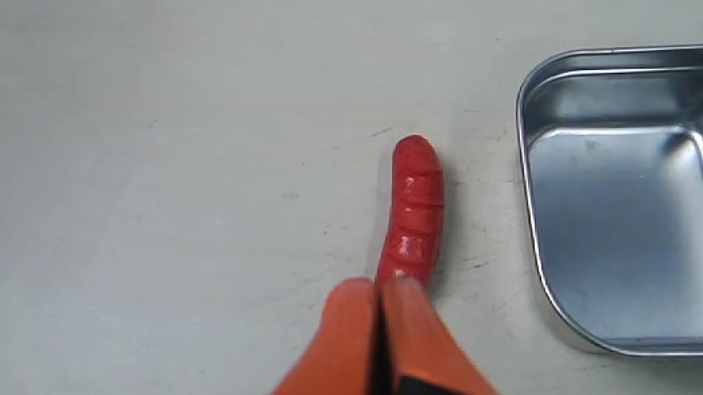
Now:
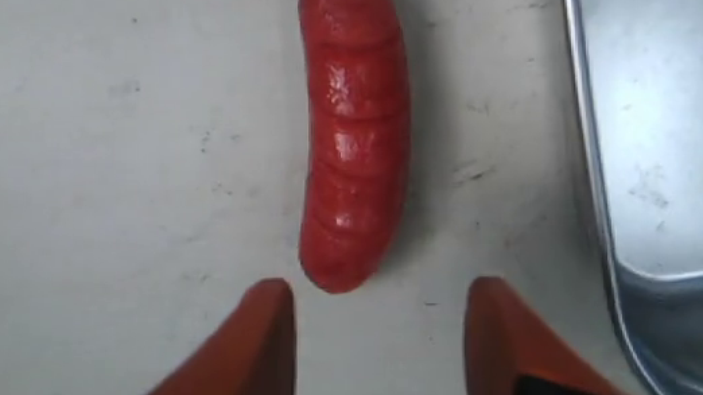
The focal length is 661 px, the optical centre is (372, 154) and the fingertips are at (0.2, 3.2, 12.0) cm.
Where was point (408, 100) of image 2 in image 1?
[443, 211]
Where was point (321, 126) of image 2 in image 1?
[397, 208]
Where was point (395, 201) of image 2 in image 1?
[432, 255]
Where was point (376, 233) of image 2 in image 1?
[421, 266]
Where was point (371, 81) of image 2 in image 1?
[426, 188]
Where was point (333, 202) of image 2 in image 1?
[400, 244]
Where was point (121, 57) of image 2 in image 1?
[291, 180]
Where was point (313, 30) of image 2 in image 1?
[399, 163]
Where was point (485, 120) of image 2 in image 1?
[483, 236]
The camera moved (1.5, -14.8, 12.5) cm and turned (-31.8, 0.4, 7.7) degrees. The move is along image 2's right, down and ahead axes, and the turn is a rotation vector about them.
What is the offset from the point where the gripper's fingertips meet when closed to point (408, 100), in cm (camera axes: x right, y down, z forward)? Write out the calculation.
Match in image 1: (443, 211)
Lens distortion: small
Without the rotation = (443, 211) rotated by (31.8, -0.4, -7.7) degrees = (427, -191)
Shift in y = -191 - 100 = -291 px
Pixels from centre = -191 - 154 = -345 px
Depth = (focal length * move down - pixels from centre * move ahead) / shift = (661 * (-14.8) - (-345) * 12.5) / (-291) = (-9782.8 - (-4312.5)) / (-291) = -5470.3 / (-291) = 18.8 cm
Right of the camera = (x - centre x) * depth / focal length = (408 - 372) * 18.8 / 661 = 1.0 cm
Down from the camera = (y - centre y) * depth / focal length = (100 - 154) * 18.8 / 661 = -1.5 cm
Offset = (right, down, depth) - fingertips = (1.0, -1.5, 18.8) - (0.2, 3.2, 12.0) = (0.8, -4.7, 6.8) cm
Would closing now pinch that exact spot? no
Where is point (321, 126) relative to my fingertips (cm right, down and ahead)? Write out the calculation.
Match in image 1: (397, 208)
Lens distortion: small
Without the rotation = (397, 208) rotated by (31.8, -0.4, -7.7) degrees = (376, -188)
Shift in y = -188 - 126 = -314 px
Pixels from centre = -188 - 154 = -342 px
Depth = (focal length * move down - pixels from centre * move ahead) / shift = (661 * (-14.8) - (-342) * 12.5) / (-314) = (-9782.8 - (-4275)) / (-314) = -5507.8 / (-314) = 17.5 cm
Right of the camera = (x - centre x) * depth / focal length = (321 - 372) * 17.5 / 661 = -1.4 cm
Down from the camera = (y - centre y) * depth / focal length = (126 - 154) * 17.5 / 661 = -0.7 cm
Offset = (right, down, depth) - fingertips = (-1.4, -0.7, 17.5) - (0.2, 3.2, 12.0) = (-1.6, -3.9, 5.5) cm
Would closing now pinch that exact spot? no
